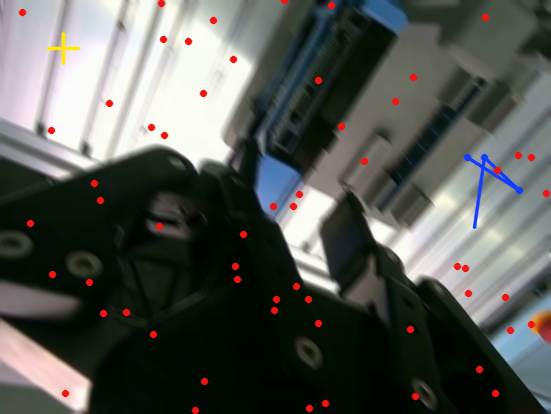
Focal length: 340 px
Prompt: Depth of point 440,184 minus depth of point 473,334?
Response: 24.1 centimeters

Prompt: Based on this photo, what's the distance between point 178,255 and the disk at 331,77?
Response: 126.9 centimeters

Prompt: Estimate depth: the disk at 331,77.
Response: 14.0 centimeters

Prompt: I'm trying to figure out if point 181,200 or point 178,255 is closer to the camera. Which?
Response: Point 181,200

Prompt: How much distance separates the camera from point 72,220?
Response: 6.9 centimeters

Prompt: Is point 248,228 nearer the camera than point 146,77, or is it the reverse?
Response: Point 248,228

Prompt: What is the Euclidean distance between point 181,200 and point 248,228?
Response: 2.3 centimeters

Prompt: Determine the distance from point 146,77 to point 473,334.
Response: 28.5 centimeters

